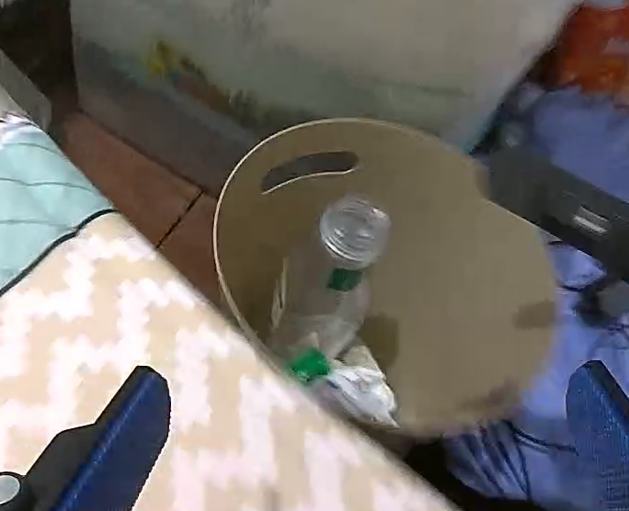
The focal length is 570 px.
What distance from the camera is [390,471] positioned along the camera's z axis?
22.7 centimetres

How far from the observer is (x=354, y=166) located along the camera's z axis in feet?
1.309

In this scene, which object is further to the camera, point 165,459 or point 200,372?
point 200,372

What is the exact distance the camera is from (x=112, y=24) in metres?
0.462

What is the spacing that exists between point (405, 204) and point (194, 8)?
225 millimetres

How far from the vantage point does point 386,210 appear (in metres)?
0.418

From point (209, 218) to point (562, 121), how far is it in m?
0.469

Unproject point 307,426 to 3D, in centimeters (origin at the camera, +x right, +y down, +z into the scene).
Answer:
(-0.4, 7.2, 23.1)

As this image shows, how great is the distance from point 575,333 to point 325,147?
0.375m

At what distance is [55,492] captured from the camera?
0.072 m

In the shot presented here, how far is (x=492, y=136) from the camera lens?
2.459 ft

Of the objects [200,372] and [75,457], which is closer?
[75,457]

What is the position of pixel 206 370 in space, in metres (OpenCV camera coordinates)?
(-0.047, 0.049, 0.236)

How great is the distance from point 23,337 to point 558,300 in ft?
0.996

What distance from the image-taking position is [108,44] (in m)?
0.485

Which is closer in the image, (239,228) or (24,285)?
(24,285)

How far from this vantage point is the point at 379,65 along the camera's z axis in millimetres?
378
